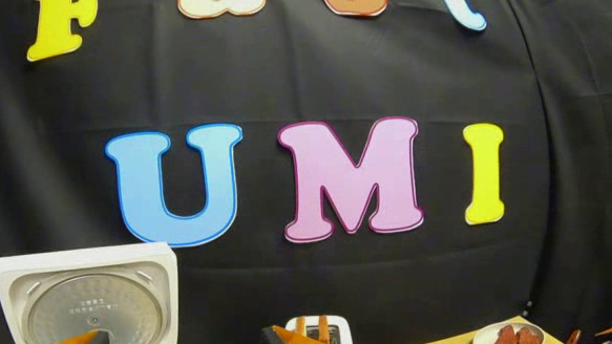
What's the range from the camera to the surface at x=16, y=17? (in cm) Roughly 64.1cm.
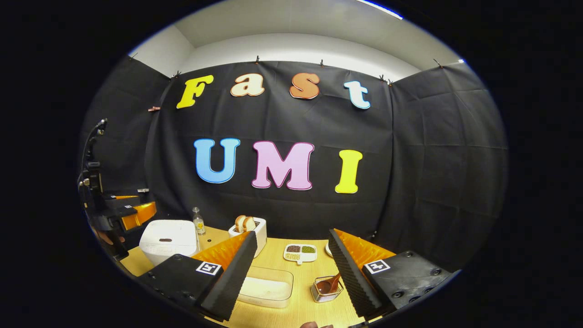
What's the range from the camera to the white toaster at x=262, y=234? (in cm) Roughly 62.8cm.
